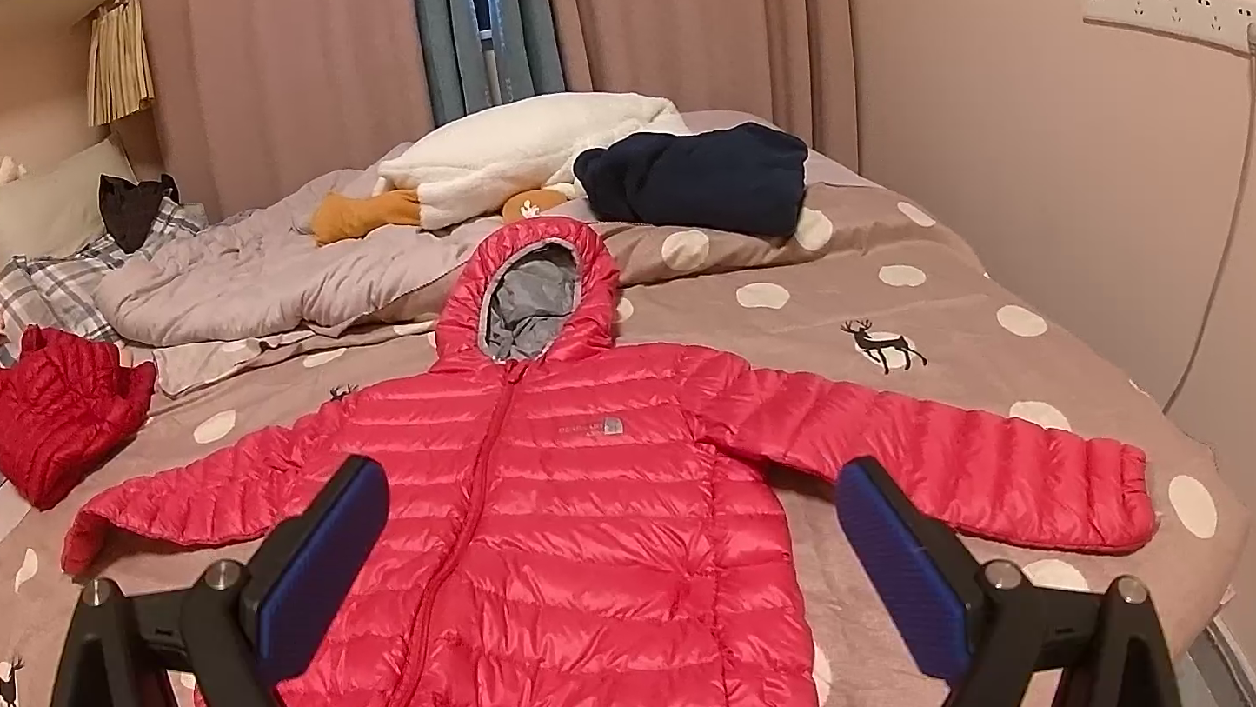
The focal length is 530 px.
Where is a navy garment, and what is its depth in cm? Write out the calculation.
Pixel: (739, 177)
Opposite edges: (576, 161), (804, 183)
Size in pixels = √((804 − 576)² + (183 − 161)²) = 229 px
True size ≈ 30.9 cm
Distance = focal length × true size ÷ size in pixels = 530 × 30.9 ÷ 229 = 71.5 cm
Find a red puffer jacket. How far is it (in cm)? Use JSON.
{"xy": [565, 656], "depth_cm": 23.5}
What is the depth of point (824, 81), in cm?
129.1
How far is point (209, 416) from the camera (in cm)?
51.7
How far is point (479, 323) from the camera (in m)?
0.573
